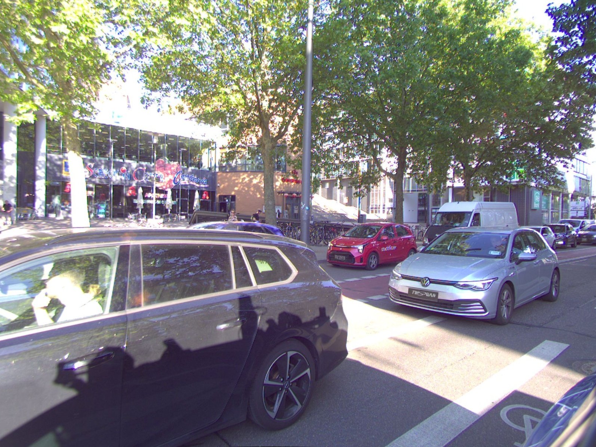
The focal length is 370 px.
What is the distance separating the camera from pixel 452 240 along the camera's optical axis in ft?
26.2

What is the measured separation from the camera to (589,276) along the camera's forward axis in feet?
36.4

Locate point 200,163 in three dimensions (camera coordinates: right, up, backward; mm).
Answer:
(-11987, 7055, -44415)

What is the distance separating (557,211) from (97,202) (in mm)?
73339

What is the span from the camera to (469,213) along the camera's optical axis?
1743 cm

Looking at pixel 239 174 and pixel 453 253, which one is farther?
pixel 239 174

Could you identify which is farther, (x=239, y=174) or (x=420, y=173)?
(x=239, y=174)

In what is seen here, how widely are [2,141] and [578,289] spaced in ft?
108

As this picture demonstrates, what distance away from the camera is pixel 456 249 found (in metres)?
7.69

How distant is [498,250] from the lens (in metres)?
6.43

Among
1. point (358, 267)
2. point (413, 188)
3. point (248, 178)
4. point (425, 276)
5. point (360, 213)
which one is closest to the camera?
point (425, 276)

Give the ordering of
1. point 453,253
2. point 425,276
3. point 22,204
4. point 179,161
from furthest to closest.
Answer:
point 179,161 → point 22,204 → point 453,253 → point 425,276

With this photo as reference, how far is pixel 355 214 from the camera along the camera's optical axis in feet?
224

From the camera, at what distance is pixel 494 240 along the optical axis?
7.20 meters

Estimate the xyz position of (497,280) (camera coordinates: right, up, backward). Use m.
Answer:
(2.88, -0.79, -5.60)

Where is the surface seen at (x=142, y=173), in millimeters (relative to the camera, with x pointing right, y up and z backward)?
(-17226, 5283, -39673)

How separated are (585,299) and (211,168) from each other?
42744 mm

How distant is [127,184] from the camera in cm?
3860

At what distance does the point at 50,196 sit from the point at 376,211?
5639 centimetres

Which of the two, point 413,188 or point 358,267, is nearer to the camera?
point 358,267

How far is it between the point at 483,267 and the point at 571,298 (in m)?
3.39

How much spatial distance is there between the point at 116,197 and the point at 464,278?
3902 cm

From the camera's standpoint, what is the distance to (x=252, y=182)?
44.7 m
